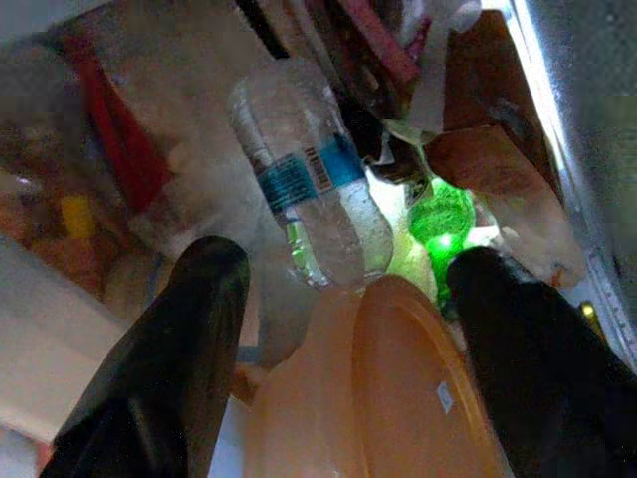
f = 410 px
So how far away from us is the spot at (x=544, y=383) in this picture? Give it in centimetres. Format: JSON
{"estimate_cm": 6.2}
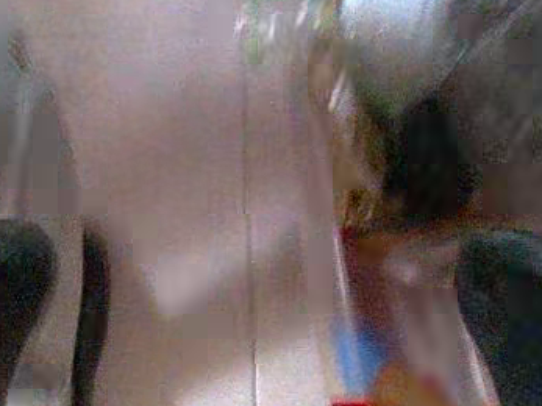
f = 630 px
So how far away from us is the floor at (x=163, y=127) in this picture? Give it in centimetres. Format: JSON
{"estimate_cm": 56.2}
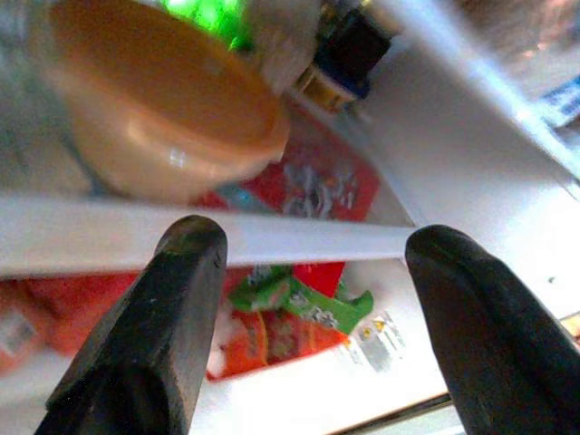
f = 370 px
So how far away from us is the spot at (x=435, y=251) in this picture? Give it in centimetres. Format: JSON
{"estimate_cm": 8.8}
